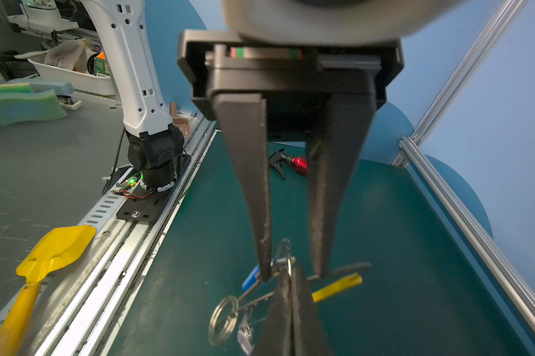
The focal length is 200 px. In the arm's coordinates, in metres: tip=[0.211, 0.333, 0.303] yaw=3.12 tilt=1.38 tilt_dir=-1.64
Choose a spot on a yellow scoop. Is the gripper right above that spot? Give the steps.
Yellow scoop: pixel (61, 247)
Going straight down, the gripper lands at: (287, 280)
Gap right in the image: about -0.294 m
Gap up in the image: about 0.129 m
Image right, in the arm's axes = (cos(yaw), sin(yaw)) = (cos(3.12), sin(3.12)) = (-1.000, 0.022)
Image up, in the arm's axes = (-sin(yaw), cos(yaw)) = (-0.022, -1.000)
Move = gap right * image right + gap up * image up = -0.294 * (-1.000, 0.022) + 0.129 * (-0.022, -1.000) = (0.291, -0.135) m
Goal = tip + move = (0.211, 0.333) + (0.291, -0.135) = (0.502, 0.198) m
Distance to move = sqrt(0.291^2 + (-0.135)^2) = 0.321 m
Lined up (within 0.02 m)? 0.321 >= 0.02, so no
